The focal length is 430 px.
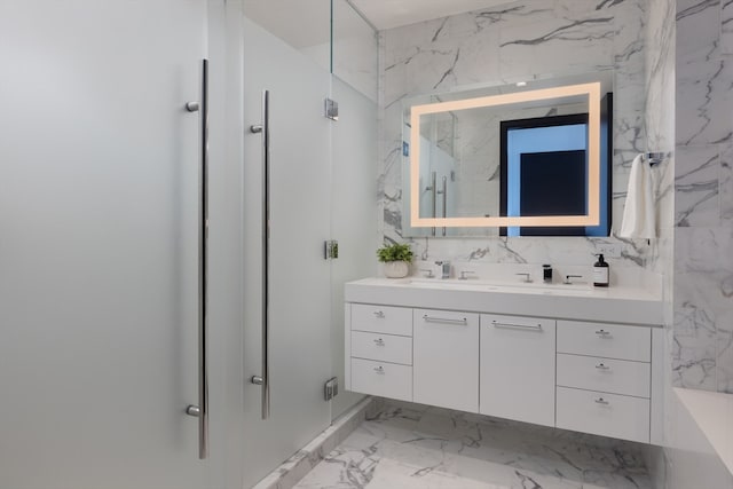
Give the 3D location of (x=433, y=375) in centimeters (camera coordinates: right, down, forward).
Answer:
(32, 62, 201)

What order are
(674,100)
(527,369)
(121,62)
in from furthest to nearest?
(527,369)
(674,100)
(121,62)

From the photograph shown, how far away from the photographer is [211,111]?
1.46 m

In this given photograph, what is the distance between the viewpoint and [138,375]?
1237 millimetres

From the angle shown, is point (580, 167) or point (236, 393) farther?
point (580, 167)

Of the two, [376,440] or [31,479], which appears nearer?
[31,479]

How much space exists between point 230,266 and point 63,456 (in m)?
0.72

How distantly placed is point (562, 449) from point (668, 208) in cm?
133

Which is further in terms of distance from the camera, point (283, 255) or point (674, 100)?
point (283, 255)

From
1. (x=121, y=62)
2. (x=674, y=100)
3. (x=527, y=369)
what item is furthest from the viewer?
(x=527, y=369)

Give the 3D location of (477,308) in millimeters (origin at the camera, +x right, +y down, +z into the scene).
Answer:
(497, 289, 1913)

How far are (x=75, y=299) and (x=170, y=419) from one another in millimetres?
499

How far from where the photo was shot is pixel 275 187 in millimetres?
1799

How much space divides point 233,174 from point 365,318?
1.00m

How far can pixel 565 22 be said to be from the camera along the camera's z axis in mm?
2227

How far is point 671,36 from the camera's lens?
1.48 meters

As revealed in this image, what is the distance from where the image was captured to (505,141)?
2369 millimetres

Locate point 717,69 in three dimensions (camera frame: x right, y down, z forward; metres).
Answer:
(1.14, -0.57, 1.38)

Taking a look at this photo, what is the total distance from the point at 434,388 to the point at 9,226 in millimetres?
1704

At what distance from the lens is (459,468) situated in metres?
1.99

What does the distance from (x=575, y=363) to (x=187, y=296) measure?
4.97 feet

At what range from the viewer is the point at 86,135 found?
109 cm

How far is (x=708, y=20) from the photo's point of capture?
1.38m
